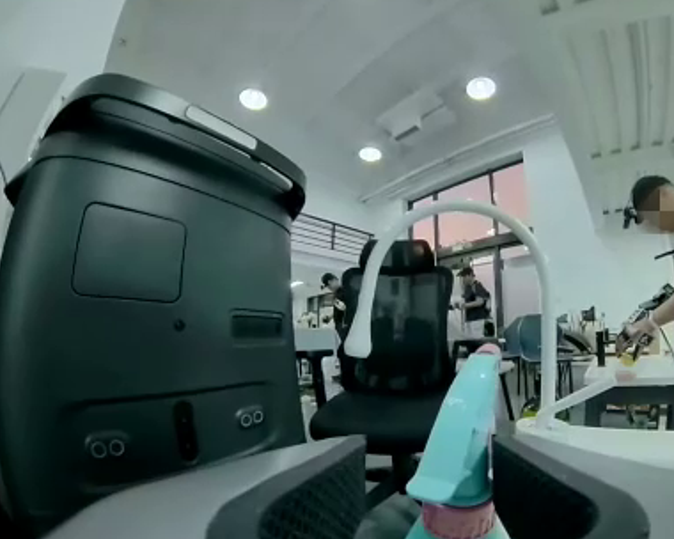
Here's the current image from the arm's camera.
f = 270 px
Distance of the spot at [412, 398] from the lens? I need it in centimetres. Depth: 87 cm.
From where this photo was taken, how far away is the spot at [520, 373]? I need it in centimetres. That's 200 cm.
Who's closer to the camera, the spot at [266, 128] or the spot at [321, 238]? Pretty sure it's the spot at [266, 128].
please estimate depth for the spot at [619, 133]
I need it in centimetres. Looks like 157 cm.
